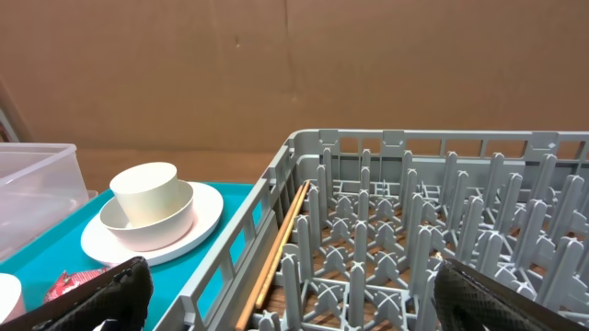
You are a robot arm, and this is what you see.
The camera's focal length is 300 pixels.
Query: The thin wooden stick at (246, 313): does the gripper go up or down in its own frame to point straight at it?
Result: Down.
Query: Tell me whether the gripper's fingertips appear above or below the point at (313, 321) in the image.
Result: Above.
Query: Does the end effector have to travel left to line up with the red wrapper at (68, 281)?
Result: Yes.
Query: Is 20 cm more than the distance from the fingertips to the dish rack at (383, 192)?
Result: No.
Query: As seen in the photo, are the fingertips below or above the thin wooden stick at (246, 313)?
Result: Above.
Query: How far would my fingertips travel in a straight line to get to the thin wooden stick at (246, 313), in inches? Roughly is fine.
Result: 8 in.
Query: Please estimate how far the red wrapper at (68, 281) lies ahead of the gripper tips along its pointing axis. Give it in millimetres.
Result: 158 mm.
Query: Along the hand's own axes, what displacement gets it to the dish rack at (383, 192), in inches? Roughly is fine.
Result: Right by 5 in, then down by 6 in, then forward by 12 in.
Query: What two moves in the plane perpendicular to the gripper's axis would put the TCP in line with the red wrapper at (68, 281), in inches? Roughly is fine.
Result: Left by 9 in, then down by 7 in.
